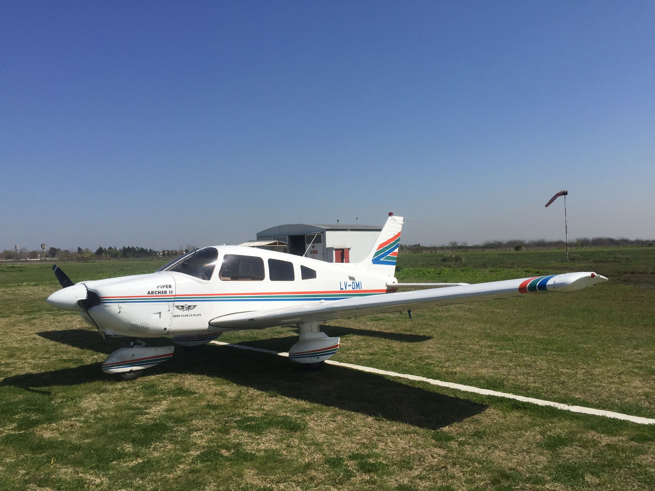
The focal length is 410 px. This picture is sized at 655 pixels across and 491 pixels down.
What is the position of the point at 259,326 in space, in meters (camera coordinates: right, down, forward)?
(-1.20, 1.44, 7.20)

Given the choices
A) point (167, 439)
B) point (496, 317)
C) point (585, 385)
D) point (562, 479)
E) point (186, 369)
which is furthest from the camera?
point (496, 317)

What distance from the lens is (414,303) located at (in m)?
5.61

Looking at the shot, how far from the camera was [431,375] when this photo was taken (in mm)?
6797

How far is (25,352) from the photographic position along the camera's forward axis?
8.73 metres

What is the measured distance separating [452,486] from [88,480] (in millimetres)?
3240

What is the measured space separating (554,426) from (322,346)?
357 centimetres

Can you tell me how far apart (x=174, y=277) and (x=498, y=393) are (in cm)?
535

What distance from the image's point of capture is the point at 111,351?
8883 mm

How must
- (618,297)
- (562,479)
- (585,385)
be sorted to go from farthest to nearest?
1. (618,297)
2. (585,385)
3. (562,479)

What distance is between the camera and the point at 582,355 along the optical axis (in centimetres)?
789

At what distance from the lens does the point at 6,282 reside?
29641 mm

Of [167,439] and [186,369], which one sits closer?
[167,439]

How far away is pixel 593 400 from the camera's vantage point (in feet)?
18.3

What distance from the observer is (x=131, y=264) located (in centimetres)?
6341

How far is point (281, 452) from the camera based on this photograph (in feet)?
13.7

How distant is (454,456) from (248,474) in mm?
2035

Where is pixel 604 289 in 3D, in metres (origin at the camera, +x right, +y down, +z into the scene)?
(12.25, 1.93, 17.89)

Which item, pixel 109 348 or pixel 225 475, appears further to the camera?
pixel 109 348

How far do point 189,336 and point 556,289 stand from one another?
7.00 metres

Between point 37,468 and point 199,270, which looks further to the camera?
point 199,270

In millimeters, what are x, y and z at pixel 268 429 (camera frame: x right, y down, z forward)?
(-686, 2157, 4734)

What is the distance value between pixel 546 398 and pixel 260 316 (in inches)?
173
